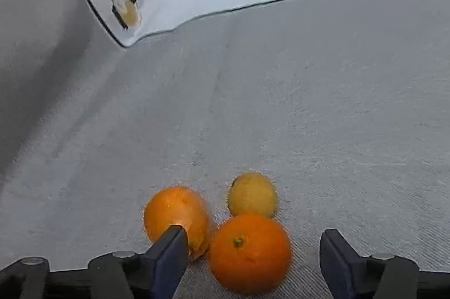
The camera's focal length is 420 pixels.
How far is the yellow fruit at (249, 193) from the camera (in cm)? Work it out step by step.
Physical size ≈ 2.5 cm
Endpoints: (227, 192), (277, 196)
Apparent size = √((277 − 227)² + (196 − 192)²) = 50 px
Distance from the camera = focal length × physical size / apparent size = 420 × 2.5 / 50 = 21.0 cm
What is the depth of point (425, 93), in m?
0.24
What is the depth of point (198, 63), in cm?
34.3
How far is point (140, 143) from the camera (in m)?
0.30
